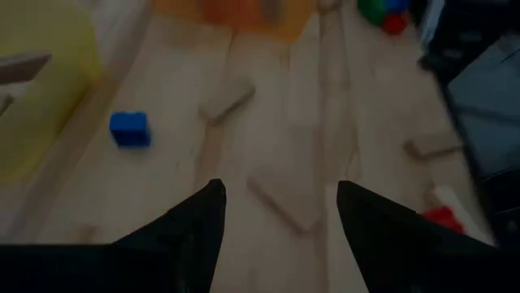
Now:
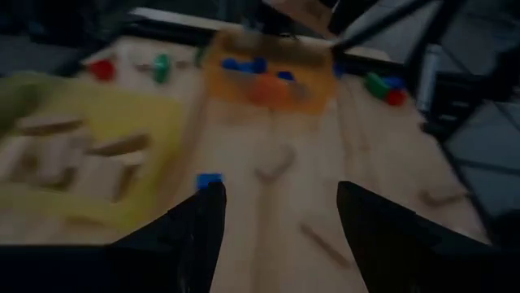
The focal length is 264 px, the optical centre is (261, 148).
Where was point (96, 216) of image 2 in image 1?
out of view
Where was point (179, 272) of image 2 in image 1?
on the gripper
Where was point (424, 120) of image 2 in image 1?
[425, 53]
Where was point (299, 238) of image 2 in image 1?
[246, 198]
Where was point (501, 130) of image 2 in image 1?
[503, 74]
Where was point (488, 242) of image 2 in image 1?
[477, 206]
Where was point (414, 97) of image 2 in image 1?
[418, 23]
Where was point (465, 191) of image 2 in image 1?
[460, 145]
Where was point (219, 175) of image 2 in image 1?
[143, 115]
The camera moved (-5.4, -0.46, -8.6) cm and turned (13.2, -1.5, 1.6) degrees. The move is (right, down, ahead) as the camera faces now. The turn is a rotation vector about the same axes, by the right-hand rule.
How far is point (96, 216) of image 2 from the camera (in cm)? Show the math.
Match in image 1: out of view, so can't triangulate
Estimated depth ~ 28.6 cm
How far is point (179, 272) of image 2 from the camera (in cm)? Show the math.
Match in image 1: it moves with the camera, so can't triangulate
Estimated depth ~ 5.8 cm
